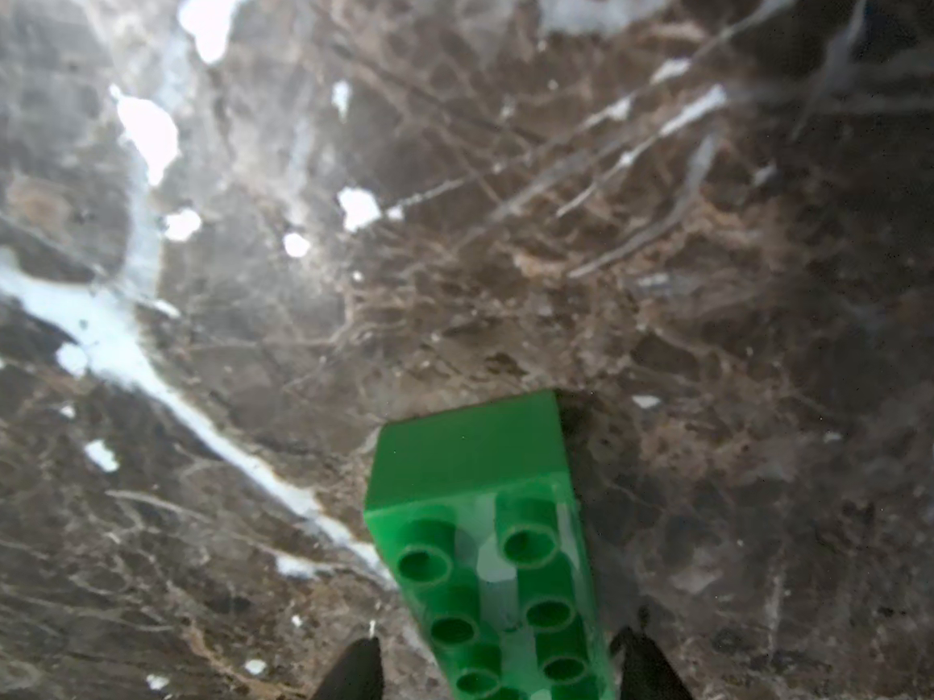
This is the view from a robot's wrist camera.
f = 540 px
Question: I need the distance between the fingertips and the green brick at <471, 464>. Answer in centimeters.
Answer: ~3.7cm

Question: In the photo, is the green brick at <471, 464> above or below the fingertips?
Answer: above

